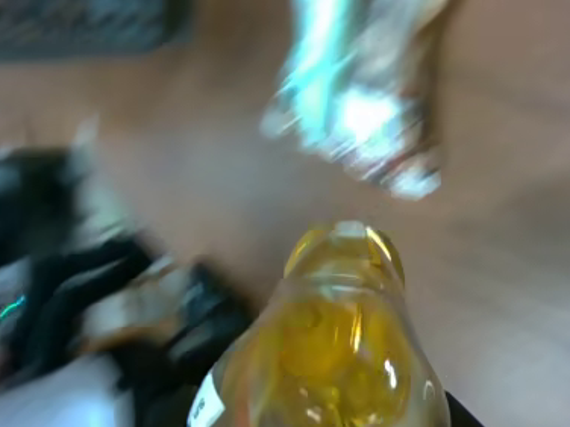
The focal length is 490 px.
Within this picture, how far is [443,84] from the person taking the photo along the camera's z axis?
1.023ft

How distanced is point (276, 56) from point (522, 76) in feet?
0.77

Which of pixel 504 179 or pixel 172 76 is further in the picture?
pixel 172 76

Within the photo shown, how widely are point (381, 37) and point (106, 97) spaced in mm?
635

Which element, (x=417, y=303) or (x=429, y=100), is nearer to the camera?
(x=429, y=100)

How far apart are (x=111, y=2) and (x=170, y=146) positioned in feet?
0.70

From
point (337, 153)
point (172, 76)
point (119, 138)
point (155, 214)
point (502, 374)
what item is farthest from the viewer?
point (119, 138)

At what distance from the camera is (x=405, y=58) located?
290 mm

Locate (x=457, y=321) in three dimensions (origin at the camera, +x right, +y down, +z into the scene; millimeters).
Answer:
(120, 76, 331)

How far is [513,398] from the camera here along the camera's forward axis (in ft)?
0.99

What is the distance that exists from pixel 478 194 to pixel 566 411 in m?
0.14

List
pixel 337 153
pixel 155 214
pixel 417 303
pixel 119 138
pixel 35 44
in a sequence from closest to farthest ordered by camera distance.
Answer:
pixel 417 303 → pixel 337 153 → pixel 35 44 → pixel 155 214 → pixel 119 138

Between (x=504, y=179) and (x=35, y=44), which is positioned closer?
(x=504, y=179)

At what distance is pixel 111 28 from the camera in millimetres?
491

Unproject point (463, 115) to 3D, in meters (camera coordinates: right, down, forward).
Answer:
(0.113, -0.062, 0.304)

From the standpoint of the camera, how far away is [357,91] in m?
0.32

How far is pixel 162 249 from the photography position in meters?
0.74

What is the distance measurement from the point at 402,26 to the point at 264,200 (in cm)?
25.3

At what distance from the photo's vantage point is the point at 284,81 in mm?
443

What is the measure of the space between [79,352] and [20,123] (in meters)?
0.61

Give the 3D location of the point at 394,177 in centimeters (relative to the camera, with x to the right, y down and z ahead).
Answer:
(8.1, -2.6, 35.5)

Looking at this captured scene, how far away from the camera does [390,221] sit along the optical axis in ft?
1.21

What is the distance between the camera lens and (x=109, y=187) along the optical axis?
2.917 ft
